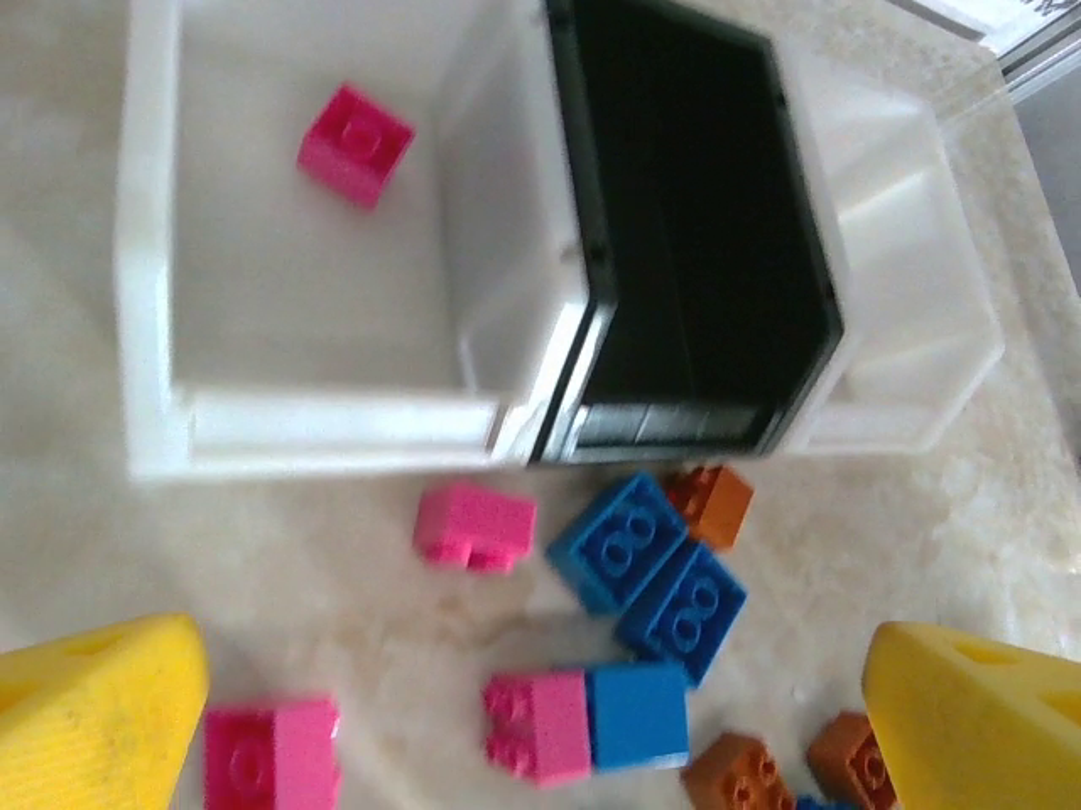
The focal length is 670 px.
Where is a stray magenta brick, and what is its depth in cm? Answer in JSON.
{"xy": [475, 527], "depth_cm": 21.5}
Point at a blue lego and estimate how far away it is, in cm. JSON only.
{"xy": [613, 549], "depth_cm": 25.5}
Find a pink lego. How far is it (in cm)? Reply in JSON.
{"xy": [355, 144], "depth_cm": 24.1}
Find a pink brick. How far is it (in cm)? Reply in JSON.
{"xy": [537, 738], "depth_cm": 20.6}
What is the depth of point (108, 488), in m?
0.197
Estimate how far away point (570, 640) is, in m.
0.255
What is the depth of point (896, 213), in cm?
35.6
